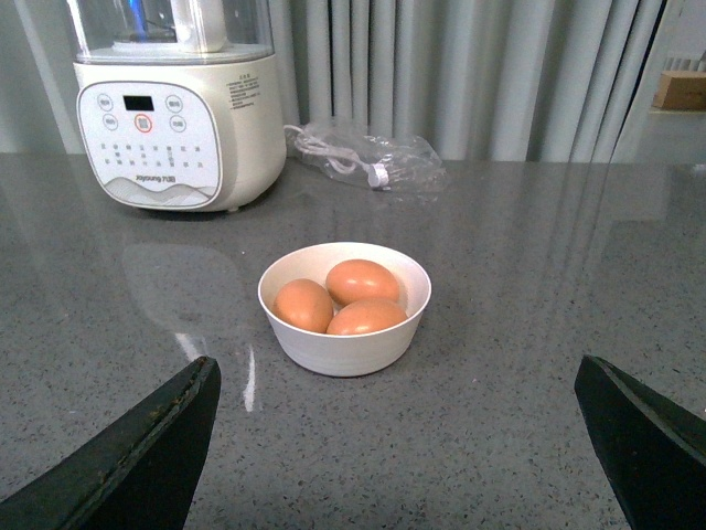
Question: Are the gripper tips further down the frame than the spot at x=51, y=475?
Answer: no

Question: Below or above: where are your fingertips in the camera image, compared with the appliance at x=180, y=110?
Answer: below

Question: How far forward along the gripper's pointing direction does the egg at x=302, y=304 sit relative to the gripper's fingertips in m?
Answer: 0.166 m

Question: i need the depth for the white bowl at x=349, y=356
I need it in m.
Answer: 0.268 m

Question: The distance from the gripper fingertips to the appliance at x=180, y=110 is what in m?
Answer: 0.417 m

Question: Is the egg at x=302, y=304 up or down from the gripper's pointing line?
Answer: down

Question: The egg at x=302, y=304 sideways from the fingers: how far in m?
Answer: left: 0.043 m

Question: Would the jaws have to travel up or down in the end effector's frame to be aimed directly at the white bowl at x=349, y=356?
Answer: down

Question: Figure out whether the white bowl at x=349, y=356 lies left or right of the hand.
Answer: left

